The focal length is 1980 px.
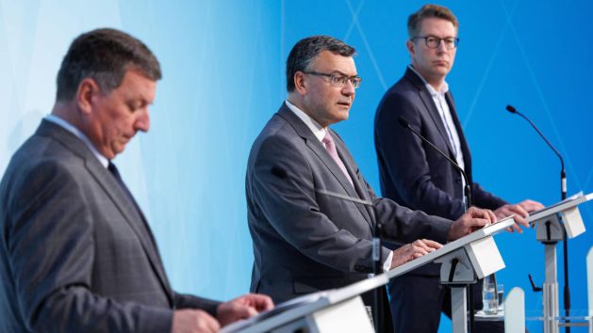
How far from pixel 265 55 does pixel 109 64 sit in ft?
22.5

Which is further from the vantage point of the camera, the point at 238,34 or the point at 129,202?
the point at 238,34

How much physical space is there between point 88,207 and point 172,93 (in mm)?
4998

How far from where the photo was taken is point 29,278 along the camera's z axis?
13.8 ft

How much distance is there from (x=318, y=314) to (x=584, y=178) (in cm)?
930

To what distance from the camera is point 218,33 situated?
34.1ft

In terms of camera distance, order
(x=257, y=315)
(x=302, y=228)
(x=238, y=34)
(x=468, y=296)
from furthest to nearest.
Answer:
1. (x=238, y=34)
2. (x=468, y=296)
3. (x=302, y=228)
4. (x=257, y=315)

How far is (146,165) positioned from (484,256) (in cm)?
210

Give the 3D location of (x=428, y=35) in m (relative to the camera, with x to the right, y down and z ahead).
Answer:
(0.67, -0.66, 9.96)

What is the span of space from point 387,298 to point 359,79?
2.87 ft

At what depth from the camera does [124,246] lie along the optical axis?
4555mm

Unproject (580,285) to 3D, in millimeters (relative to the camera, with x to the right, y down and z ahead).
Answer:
(1947, 818, 13555)

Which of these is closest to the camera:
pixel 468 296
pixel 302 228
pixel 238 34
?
pixel 302 228

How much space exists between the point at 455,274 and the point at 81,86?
3136 millimetres

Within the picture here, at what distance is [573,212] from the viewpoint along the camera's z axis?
9.40 metres

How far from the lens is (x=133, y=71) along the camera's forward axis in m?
4.64

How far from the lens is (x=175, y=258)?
9.45 metres

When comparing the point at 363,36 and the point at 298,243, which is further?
the point at 363,36

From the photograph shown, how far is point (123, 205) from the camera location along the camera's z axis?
467 centimetres

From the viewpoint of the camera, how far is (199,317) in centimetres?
421

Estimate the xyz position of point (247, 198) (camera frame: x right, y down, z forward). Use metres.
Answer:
(-0.18, 0.12, 7.34)

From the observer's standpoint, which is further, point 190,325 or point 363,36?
point 363,36

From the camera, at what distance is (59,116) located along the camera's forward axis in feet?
15.2
